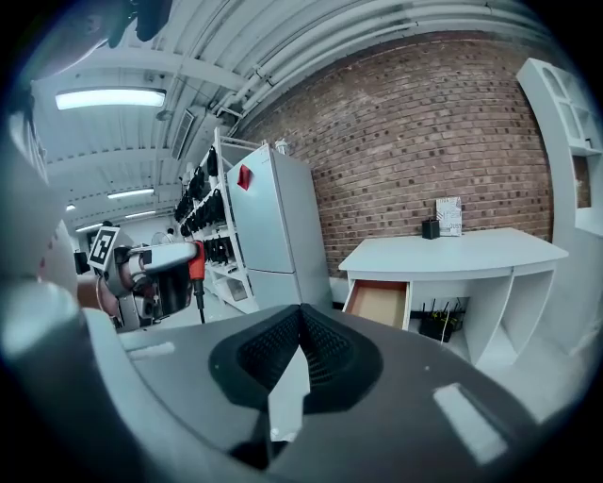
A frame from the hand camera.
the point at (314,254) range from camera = 1190 mm
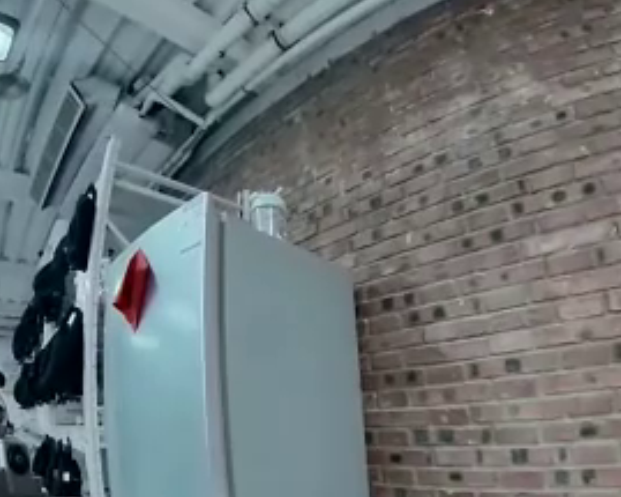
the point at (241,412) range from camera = 609 mm
